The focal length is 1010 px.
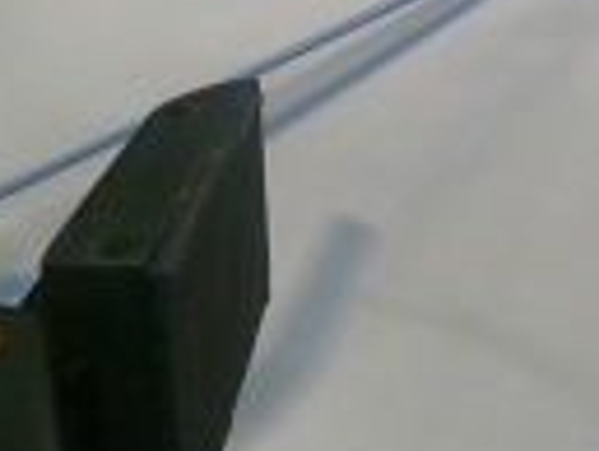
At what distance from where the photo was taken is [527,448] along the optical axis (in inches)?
9.05

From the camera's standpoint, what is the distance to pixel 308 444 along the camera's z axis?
9.85 inches

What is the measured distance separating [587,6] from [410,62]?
56mm

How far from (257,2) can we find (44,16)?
0.280 ft

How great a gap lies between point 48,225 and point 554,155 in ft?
0.504

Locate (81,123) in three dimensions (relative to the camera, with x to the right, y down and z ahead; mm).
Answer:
(-70, -34, 340)

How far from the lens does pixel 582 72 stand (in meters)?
0.279

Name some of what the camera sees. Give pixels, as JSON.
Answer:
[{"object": "hanger wire", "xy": [387, 30]}]

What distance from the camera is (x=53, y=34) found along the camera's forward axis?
1.214ft

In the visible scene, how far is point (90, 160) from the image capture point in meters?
0.328

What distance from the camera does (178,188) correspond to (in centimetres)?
8.4

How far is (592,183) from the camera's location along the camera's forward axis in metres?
0.259

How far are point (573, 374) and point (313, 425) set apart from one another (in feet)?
0.209

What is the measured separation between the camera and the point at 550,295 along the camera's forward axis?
247mm

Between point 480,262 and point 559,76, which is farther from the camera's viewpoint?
point 559,76

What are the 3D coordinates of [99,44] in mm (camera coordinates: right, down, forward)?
(-68, -64, 358)

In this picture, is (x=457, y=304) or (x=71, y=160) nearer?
(x=457, y=304)
